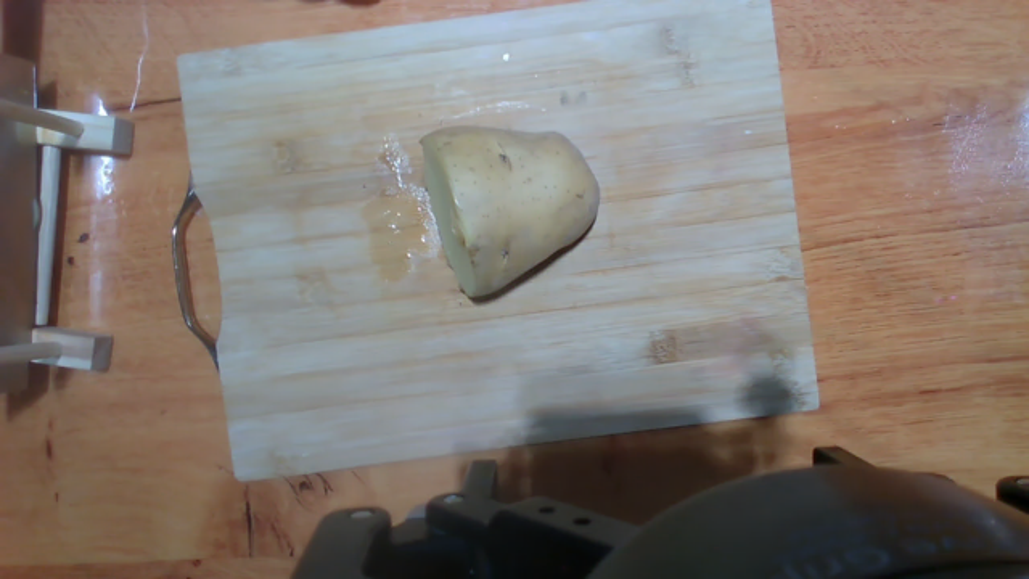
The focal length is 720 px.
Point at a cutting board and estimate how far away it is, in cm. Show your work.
Position in the image: (648, 336)
Edge pixels: (219, 266), (792, 193)
Size in pixels = √((792 - 219)² + (266 - 193)²) = 578 px
Actual size ≈ 32.5 cm
Distance = focal length · actual size / size in pixels = 720 · 32.5 / 578 = 40.5 cm
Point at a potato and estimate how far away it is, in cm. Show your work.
Position in the image: (512, 187)
Edge pixels: (436, 221), (590, 172)
Size in pixels = √((590 - 436)² + (221 - 172)²) = 162 px
Actual size ≈ 8.2 cm
Distance = focal length · actual size / size in pixels = 720 · 8.2 / 162 = 36.4 cm
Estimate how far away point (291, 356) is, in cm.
41.2
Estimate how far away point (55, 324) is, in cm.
42.8
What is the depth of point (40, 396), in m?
0.43
